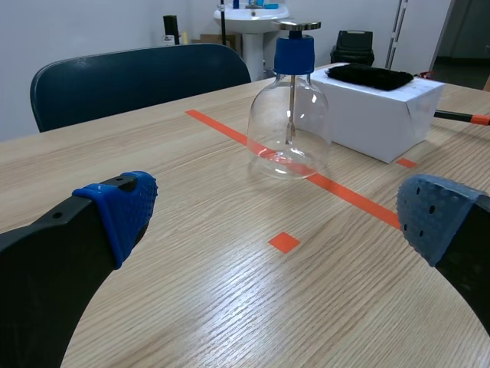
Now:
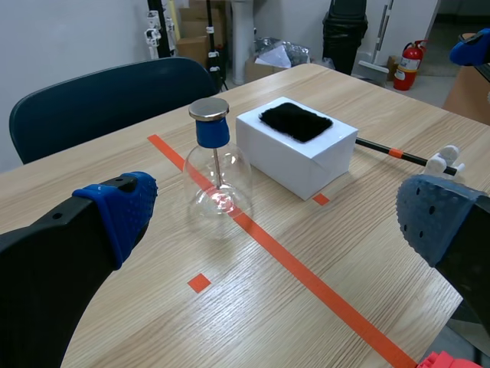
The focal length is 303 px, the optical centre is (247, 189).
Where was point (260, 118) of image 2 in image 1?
[328, 74]
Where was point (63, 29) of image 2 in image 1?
[83, 42]
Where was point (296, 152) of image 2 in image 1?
[383, 98]
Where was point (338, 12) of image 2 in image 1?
[346, 45]
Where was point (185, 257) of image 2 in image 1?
[257, 215]
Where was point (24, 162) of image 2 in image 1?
[41, 130]
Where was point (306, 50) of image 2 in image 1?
hidden
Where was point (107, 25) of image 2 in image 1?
[125, 44]
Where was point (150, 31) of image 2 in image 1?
hidden
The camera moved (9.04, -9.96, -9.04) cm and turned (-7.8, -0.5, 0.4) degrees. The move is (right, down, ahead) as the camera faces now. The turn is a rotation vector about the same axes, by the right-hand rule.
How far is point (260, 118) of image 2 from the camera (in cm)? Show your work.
Match in image 1: (328, 74)
Lens distortion: small
Without the rotation = (328, 74) rotated by (7.8, 0.5, -0.4) degrees = (335, 23)
Shift in y = 23 - 118 = -95 px
Pixels from centre = 23 - 189 = -166 px
Depth = (focal length * move down - pixels from centre * move ahead) / shift = (303 * (-9.96) - (-166) * (-9.04)) / (-95) = (-3017.88 - 1500.64) / (-95) = -4518.52 / (-95) = 47.6 cm
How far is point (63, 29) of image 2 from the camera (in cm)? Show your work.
Match in image 1: (83, 42)
Lens distortion: small
Without the rotation = (83, 42) rotated by (7.8, 0.5, -0.4) degrees = (72, -11)
Shift in y = -11 - 29 = -40 px
Pixels from centre = -11 - 189 = -200 px
Depth = (focal length * move down - pixels from centre * move ahead) / shift = (303 * (-9.96) - (-200) * (-9.04)) / (-40) = (-3017.88 - 1808) / (-40) = -4825.88 / (-40) = 120.6 cm
